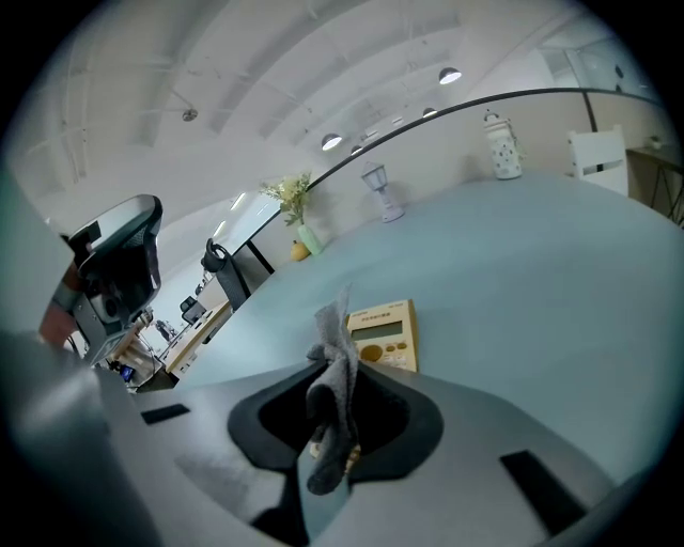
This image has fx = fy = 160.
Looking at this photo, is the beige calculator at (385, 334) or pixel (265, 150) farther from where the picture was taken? Between the beige calculator at (385, 334) and pixel (265, 150), the object deeper in the scene is pixel (265, 150).
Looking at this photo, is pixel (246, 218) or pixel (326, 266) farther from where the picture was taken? Between pixel (246, 218) and pixel (326, 266), the object deeper in the scene is pixel (246, 218).
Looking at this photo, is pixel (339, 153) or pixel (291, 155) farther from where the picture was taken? Between pixel (339, 153) and pixel (291, 155), the object deeper in the scene is pixel (339, 153).
